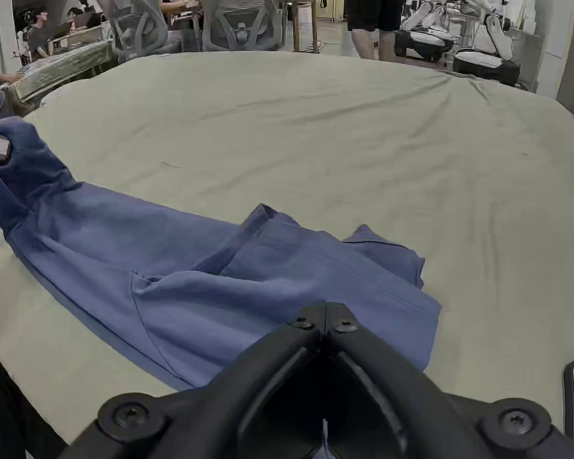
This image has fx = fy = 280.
[INFO] pixel column 572, row 253/pixel column 198, row 152 farther from lens: pixel column 198, row 152
[INFO] depth at pixel column 560, row 265 (millimetres): 212
[INFO] camera-to-pixel column 348, row 375 distance (millimetres): 75
[INFO] pixel column 377, row 99 rearward offset from pixel column 135, row 392 (millimetres): 363
